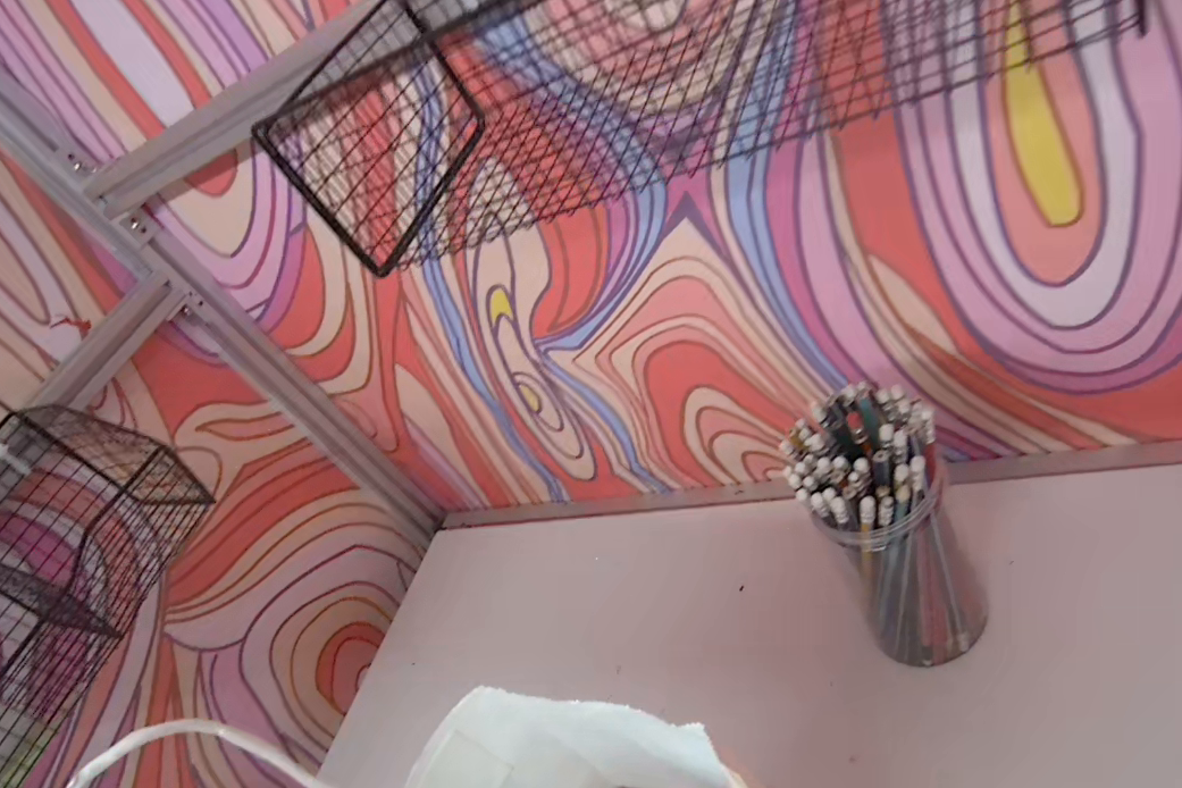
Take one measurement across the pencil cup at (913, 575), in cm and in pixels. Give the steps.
Physical size ≈ 7.2 cm
Opposite edges: (862, 602), (962, 551)
Size in the image = √((962 − 862)² + (602 − 551)²) = 112 px
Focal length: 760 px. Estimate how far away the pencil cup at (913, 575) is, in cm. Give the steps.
Distance from the camera = focal length × physical size ÷ size in the image = 760 × 7.2 ÷ 112 = 48.9 cm
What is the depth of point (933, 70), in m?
0.44
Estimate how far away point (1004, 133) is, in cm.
45.4
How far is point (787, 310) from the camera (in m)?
0.59
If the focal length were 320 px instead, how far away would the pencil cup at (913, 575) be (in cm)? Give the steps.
Distance from the camera = focal length × physical size ÷ size in the image = 320 × 7.2 ÷ 112 = 20.6 cm
